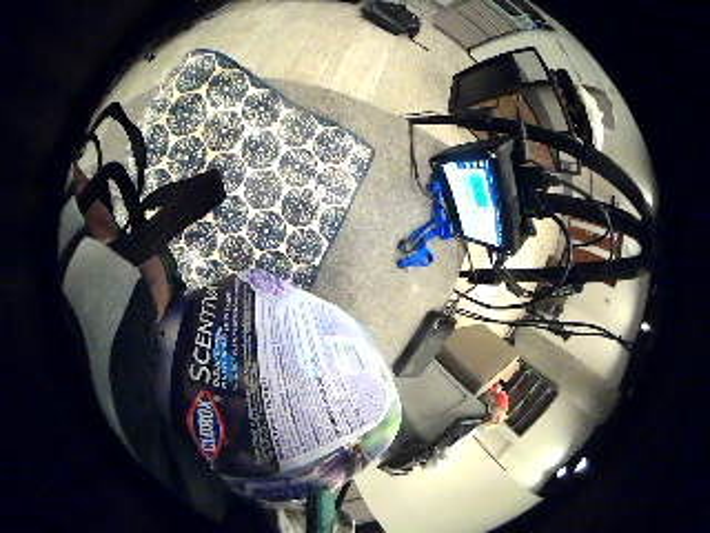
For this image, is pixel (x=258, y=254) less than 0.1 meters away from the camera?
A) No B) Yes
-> A)
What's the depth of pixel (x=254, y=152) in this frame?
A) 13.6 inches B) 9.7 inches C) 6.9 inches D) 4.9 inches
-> D)
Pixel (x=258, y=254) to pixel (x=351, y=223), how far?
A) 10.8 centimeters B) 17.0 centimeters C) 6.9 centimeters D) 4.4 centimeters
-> A)
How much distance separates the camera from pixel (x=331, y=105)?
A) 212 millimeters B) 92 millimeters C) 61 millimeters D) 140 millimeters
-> D)
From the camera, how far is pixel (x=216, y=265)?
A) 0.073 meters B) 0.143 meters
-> B)
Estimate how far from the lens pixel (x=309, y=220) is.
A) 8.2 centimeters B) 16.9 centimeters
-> B)
